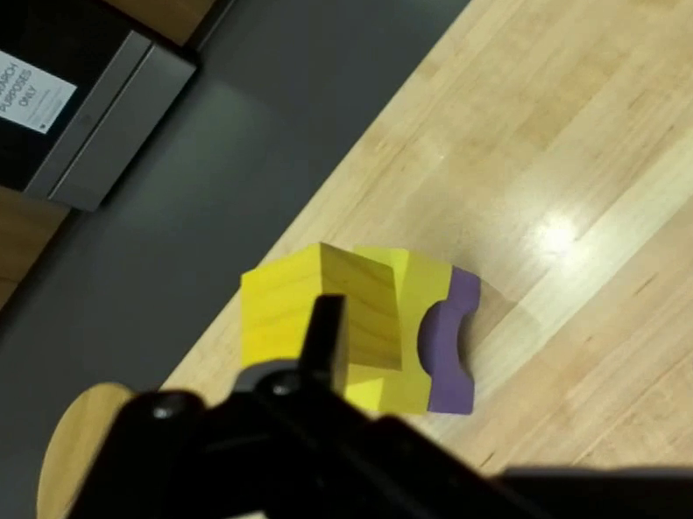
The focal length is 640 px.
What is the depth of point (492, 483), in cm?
8.4
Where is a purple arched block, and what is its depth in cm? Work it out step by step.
Location: (451, 382)
Endpoints: (443, 412), (452, 268)
Apparent span = sqrt((452 - 443)^2 + (412 - 268)^2) = 144 px
Real span ≈ 7.4 cm
Depth = focal length * real span / apparent span = 640 * 7.4 / 144 = 32.9 cm
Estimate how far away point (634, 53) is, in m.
0.35
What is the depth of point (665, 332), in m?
0.30
